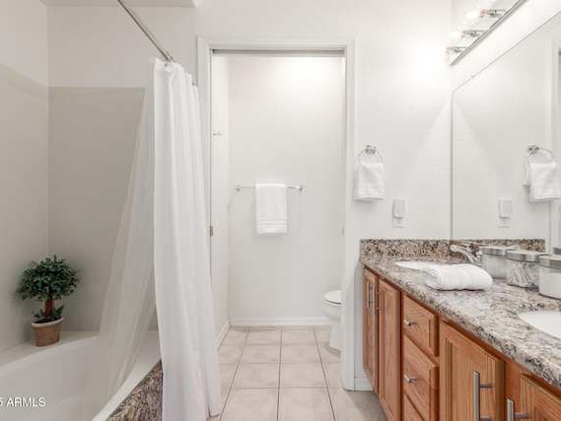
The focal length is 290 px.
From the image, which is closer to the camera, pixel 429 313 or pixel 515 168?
pixel 429 313

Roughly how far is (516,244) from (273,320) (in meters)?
2.16

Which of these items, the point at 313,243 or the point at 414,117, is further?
the point at 313,243

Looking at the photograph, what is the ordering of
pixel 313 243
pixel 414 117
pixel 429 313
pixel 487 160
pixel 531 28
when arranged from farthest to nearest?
pixel 313 243, pixel 414 117, pixel 487 160, pixel 531 28, pixel 429 313

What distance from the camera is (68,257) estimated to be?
69.4 inches

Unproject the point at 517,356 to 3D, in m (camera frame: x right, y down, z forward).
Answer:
(0.48, 0.30, 0.57)

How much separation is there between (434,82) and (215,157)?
163 cm

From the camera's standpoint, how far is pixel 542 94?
1.13 metres

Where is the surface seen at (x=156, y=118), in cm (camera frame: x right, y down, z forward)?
(-53, -39, 127)

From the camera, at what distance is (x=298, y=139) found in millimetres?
2867

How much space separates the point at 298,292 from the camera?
2882 millimetres

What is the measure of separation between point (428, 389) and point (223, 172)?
2.19 meters

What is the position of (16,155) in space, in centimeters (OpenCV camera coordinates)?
(-137, -29, 156)

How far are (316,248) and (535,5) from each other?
222 cm

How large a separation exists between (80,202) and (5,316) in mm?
663

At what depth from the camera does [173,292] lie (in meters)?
1.23

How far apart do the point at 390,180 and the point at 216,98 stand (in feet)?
5.08

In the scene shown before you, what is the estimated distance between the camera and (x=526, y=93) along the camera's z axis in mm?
1235

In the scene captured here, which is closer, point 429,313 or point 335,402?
point 429,313

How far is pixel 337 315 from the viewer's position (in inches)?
87.5

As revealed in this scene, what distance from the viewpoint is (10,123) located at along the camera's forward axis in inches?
60.1

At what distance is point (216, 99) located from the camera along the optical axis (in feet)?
7.92

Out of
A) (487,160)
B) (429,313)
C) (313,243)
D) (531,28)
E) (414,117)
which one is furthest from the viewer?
(313,243)
